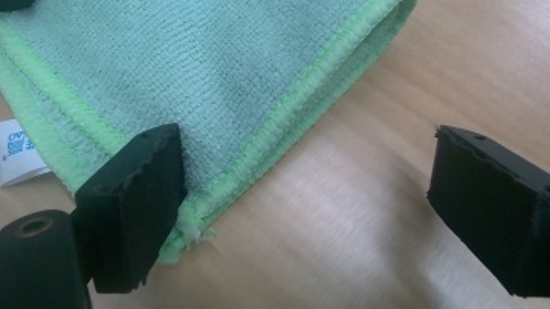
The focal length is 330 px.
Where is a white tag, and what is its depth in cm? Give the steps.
Position in the image: (14, 153)
Endpoints: (5, 121), (25, 179)
Span in the image = √((25 − 5)² + (179 − 121)²) = 61 px
True span ≈ 2.1 cm
Depth = focal length × true span / span in the image = 330 × 2.1 / 61 = 11.4 cm
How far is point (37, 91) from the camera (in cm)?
10.3
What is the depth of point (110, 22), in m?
0.108
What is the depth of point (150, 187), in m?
0.072
